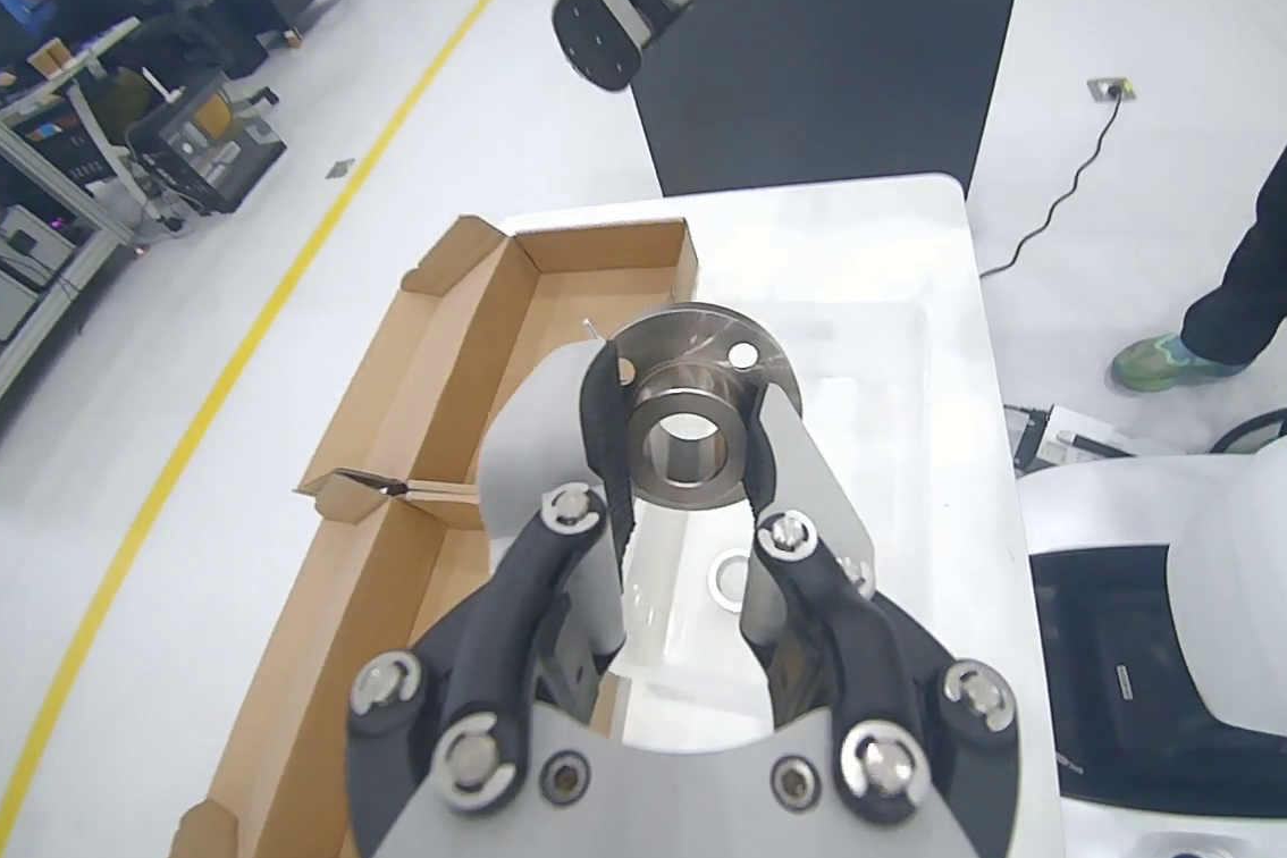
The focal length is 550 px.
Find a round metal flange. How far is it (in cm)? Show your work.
Position in the image: (699, 362)
Endpoints: (697, 303), (725, 505)
Size in pixels = sqrt((725 - 697)^2 + (505 - 303)^2) = 204 px
Physical size: about 5.2 cm
Distance from the camera = focal length * physical size / size in pixels = 550 * 5.2 / 204 = 14.0 cm
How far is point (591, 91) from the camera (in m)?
2.286
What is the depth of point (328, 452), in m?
0.650
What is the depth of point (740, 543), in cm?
44.9
